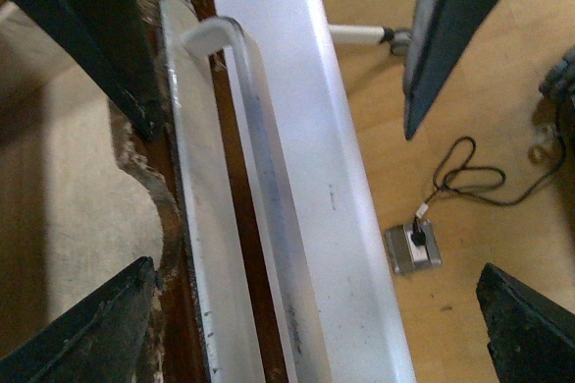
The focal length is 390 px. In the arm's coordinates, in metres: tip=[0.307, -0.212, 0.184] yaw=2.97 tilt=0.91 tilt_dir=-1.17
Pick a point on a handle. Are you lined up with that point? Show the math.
Handle: at (265, 184)
Where the gripper would land if lowered vertically: (391, 275)
Error right in the image ~ -0.031 m
Error up in the image ~ 0.031 m
Image right, in the arm's axes = (cos(yaw), sin(yaw)) = (cos(2.97), sin(2.97)) = (-0.985, 0.171)
Image up, in the arm's axes = (-sin(yaw), cos(yaw)) = (-0.171, -0.985)
Move = error right * image right + error up * image up = -0.031 * (-0.985, 0.171) + 0.031 * (-0.171, -0.985) = (0.025, -0.036) m
New position = tip + move = (0.307, -0.212) + (0.025, -0.036) = (0.332, -0.248) m
Distance to move = sqrt(0.025**2 + (-0.036)**2) = 0.044 m
Lined up (within 0.02 m)? 0.044 >= 0.02, so no
